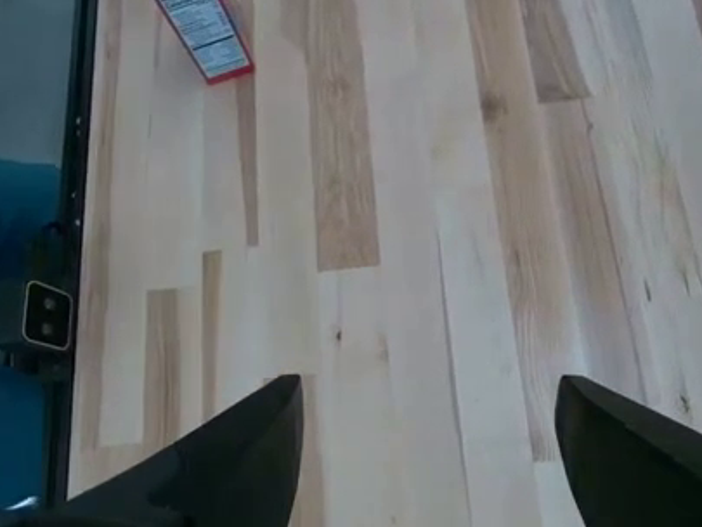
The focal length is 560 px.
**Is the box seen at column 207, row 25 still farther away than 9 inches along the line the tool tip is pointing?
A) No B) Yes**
B

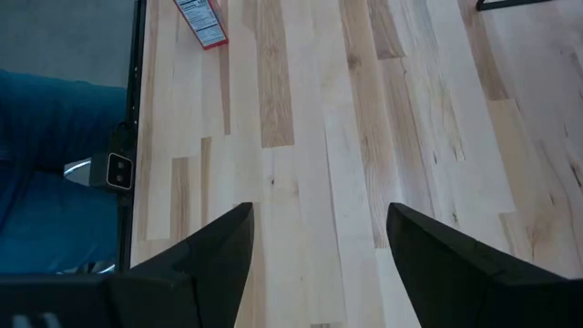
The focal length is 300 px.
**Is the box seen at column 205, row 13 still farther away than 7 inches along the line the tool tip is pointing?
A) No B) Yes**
B

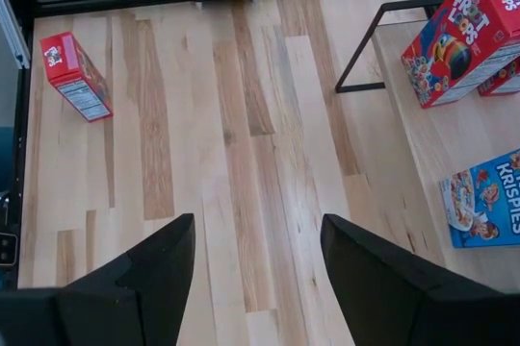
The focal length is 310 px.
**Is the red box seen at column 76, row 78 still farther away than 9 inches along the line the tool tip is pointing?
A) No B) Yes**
B

